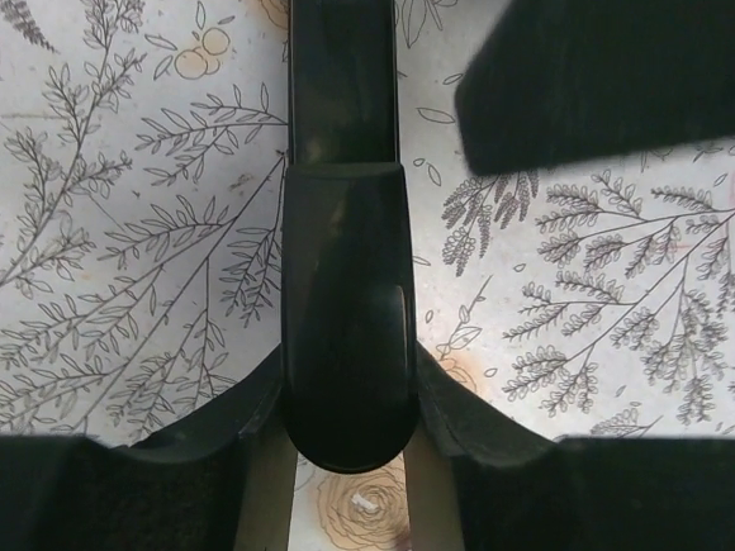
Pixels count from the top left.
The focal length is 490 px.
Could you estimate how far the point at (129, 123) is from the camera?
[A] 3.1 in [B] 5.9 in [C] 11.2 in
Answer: B
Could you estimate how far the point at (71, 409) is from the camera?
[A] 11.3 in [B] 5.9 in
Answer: B
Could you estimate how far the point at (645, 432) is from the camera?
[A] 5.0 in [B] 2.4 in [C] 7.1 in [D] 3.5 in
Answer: C
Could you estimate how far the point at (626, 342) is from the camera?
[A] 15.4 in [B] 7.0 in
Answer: B
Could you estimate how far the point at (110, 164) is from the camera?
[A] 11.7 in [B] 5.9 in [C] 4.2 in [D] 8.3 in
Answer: B
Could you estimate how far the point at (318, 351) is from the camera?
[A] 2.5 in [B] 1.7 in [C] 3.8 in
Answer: C
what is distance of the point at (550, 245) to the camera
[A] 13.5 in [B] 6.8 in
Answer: B
